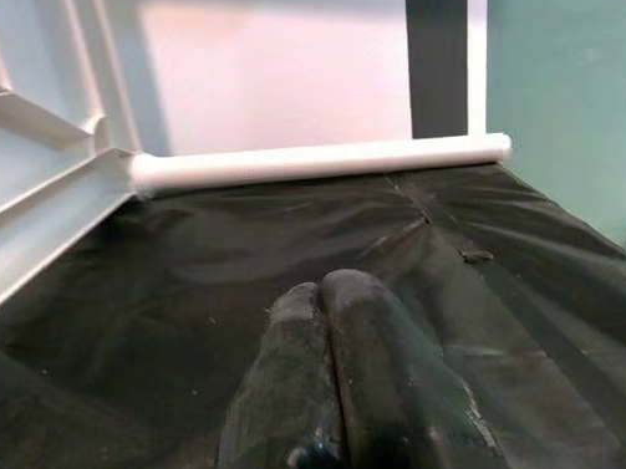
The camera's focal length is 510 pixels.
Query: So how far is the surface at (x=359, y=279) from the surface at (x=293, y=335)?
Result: 19mm
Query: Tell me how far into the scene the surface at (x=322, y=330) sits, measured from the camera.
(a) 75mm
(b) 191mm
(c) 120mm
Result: (a)
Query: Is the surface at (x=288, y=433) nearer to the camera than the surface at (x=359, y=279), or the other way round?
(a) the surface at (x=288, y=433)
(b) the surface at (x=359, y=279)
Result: (a)
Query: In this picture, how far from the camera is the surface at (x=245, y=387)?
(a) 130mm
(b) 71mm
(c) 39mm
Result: (b)
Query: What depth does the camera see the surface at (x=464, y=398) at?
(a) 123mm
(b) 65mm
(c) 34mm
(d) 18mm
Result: (b)
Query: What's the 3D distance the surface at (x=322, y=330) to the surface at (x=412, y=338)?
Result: 13mm
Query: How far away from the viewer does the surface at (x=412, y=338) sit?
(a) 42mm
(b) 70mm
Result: (b)
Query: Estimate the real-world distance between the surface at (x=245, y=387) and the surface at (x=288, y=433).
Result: 15mm
